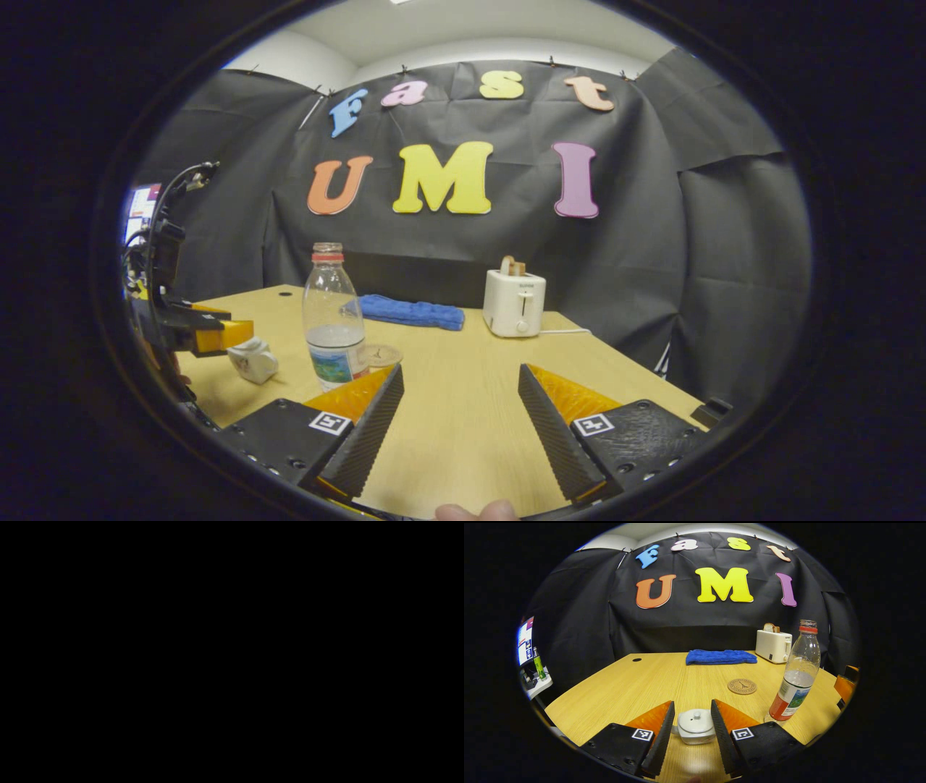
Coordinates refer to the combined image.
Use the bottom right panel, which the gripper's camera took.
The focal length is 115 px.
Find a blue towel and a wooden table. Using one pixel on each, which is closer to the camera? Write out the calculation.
Blue towel: pixel (720, 656), depth ≈ 51.9 cm
Wooden table: pixel (626, 692), depth ≈ 28.2 cm
Depths: 28.2 < 51.9
Answer: wooden table
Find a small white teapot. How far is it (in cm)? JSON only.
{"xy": [696, 727], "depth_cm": 10.8}
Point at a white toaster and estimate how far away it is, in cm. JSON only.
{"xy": [773, 646], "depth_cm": 42.7}
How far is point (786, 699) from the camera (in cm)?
11.2
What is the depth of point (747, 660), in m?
0.476
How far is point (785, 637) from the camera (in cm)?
38.4
